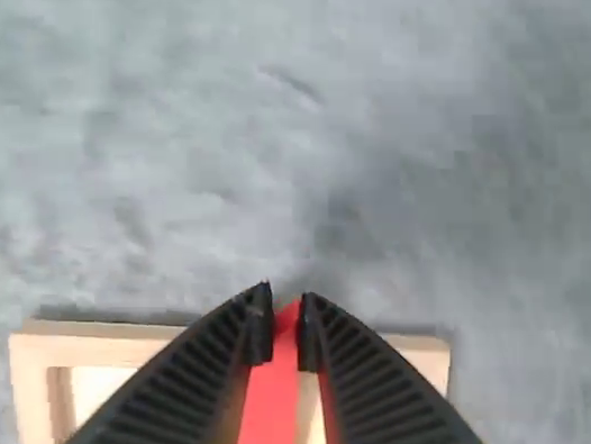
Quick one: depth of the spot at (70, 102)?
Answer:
13.6 centimeters
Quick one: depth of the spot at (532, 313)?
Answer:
14.2 centimeters
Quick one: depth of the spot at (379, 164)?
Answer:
13.5 centimeters
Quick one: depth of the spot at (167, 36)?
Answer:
13.0 centimeters
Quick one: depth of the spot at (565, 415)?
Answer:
15.0 centimeters
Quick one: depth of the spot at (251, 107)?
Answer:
13.3 centimeters
